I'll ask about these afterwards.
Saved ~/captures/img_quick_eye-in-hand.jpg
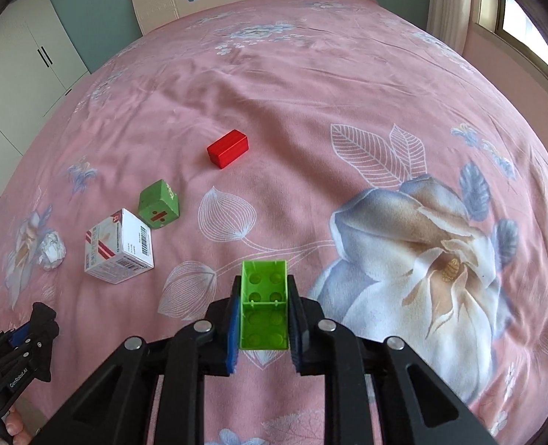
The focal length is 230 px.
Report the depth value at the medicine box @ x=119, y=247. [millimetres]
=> 146
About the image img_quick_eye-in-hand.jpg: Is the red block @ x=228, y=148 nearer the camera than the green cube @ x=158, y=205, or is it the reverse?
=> green cube
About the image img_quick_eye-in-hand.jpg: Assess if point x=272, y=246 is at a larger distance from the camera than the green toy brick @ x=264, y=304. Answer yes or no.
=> Yes
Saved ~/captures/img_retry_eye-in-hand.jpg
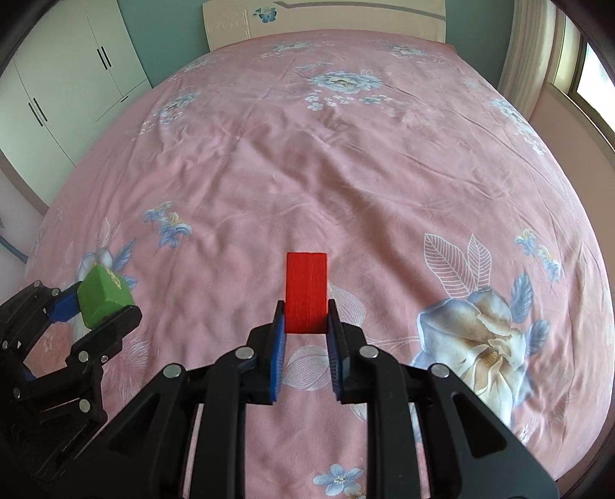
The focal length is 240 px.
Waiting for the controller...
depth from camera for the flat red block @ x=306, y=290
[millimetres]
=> 111
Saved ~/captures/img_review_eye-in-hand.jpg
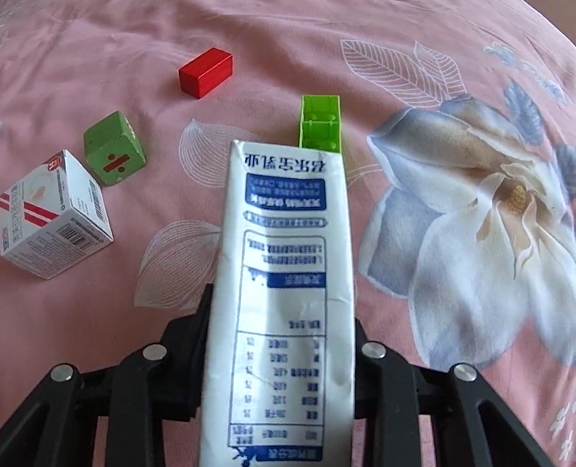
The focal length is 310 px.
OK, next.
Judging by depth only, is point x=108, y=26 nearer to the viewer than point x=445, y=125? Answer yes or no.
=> No
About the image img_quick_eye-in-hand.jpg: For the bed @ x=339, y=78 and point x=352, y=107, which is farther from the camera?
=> bed @ x=339, y=78
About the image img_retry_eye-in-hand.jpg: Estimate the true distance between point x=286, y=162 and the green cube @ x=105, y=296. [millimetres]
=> 342
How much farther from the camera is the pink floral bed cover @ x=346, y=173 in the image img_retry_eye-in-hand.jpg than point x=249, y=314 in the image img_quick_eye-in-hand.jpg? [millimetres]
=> 245
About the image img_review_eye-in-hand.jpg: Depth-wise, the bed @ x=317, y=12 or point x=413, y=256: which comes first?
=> point x=413, y=256
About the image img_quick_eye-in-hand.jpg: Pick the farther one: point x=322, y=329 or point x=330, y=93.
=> point x=330, y=93
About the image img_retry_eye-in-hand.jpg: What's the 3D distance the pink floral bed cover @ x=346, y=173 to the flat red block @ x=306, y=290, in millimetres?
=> 272
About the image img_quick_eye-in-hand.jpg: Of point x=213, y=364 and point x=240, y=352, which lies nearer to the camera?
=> point x=213, y=364
